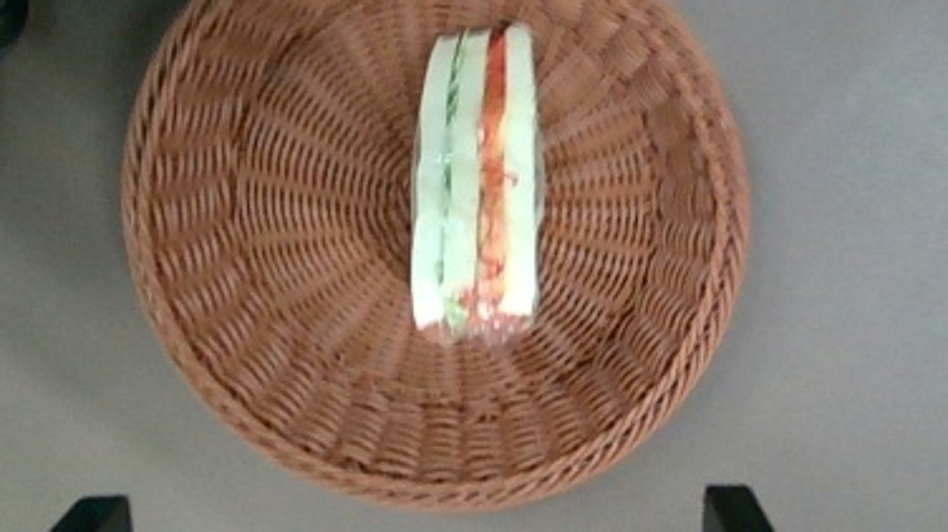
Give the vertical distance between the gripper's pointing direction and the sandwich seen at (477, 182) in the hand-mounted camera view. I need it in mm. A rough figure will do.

11mm up.

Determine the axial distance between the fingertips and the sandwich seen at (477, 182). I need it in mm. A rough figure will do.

Around 250mm.

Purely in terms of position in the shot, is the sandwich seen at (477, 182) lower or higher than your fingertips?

Higher.

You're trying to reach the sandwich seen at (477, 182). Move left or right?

Left.

